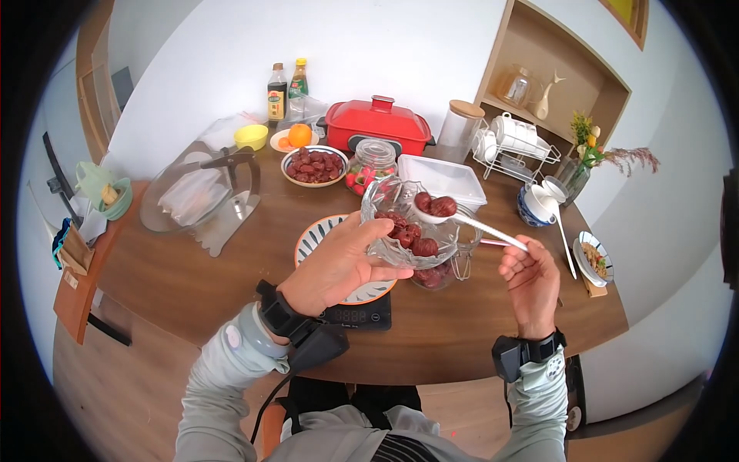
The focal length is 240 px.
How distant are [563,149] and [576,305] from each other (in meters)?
0.753

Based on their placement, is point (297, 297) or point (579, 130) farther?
point (579, 130)

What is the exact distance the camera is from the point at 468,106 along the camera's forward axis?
0.524 metres

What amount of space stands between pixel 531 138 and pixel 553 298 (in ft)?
2.021

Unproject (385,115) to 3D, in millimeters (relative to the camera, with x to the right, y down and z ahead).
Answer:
(18, -329, 630)

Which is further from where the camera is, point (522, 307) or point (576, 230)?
point (576, 230)

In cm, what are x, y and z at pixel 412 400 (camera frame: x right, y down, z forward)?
(8.7, 43.3, 48.1)

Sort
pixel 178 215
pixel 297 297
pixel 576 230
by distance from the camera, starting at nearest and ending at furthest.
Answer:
pixel 297 297 < pixel 178 215 < pixel 576 230

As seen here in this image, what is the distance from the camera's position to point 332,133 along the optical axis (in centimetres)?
63.1

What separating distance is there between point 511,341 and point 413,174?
1.438ft

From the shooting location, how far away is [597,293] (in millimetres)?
469

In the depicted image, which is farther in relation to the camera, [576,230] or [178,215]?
[576,230]

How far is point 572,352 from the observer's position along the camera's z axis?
1.408ft

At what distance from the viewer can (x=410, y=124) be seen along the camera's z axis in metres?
0.641

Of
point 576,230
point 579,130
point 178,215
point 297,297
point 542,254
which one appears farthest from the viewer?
point 576,230

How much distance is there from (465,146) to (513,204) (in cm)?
26.2

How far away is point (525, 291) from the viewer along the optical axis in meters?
0.253

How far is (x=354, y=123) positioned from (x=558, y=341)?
2.179ft

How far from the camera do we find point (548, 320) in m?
0.213

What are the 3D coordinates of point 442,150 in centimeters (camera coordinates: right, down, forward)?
(18.3, -22.6, 63.9)

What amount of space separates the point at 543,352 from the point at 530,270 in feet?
0.364

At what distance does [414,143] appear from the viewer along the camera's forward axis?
655mm

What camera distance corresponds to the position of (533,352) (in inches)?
8.74
